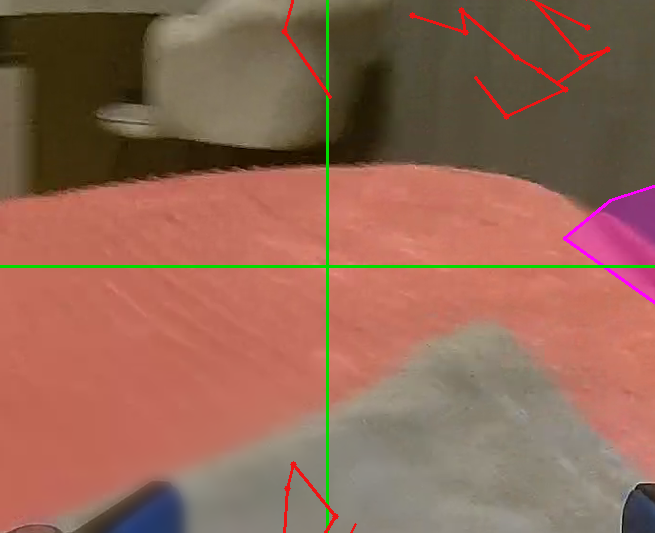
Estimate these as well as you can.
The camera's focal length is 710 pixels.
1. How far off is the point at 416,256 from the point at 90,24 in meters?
The distance is about 1.243 meters.
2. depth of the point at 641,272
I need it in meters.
Depth: 0.368 meters.
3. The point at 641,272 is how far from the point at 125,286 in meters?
0.268 meters or so.
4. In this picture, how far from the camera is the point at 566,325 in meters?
Maybe 0.297 meters.
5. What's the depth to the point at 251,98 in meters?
About 1.352 meters from the camera.
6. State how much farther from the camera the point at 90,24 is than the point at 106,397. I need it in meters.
Just about 1.146 meters.
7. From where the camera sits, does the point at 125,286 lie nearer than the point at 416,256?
yes
